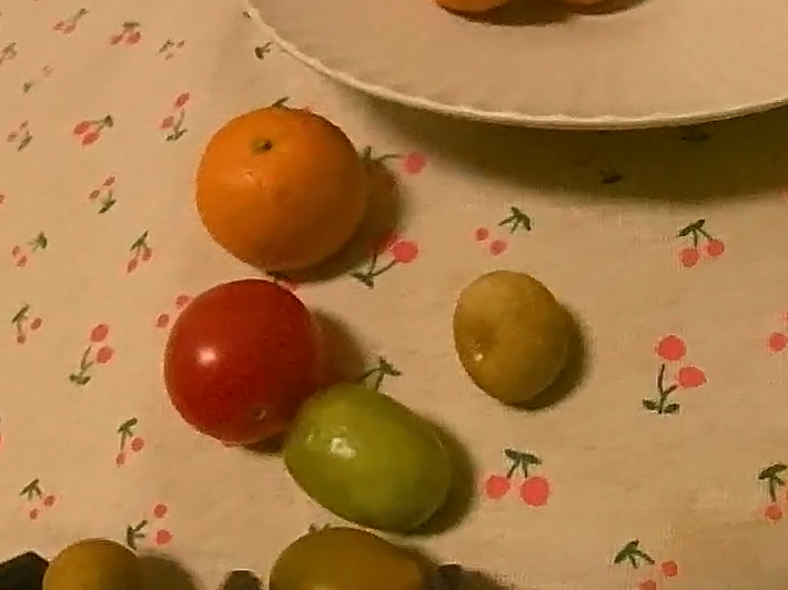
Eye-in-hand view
Does the tangerine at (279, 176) measure less than 6 cm in width? yes
As the camera sees it, how much left or right, up or down, and forward or back does the tangerine at (279, 176) need to travel to get to the green fruit at (359, 453)? Measure in centimeters. right 1.9 cm / down 6.3 cm / back 2.5 cm
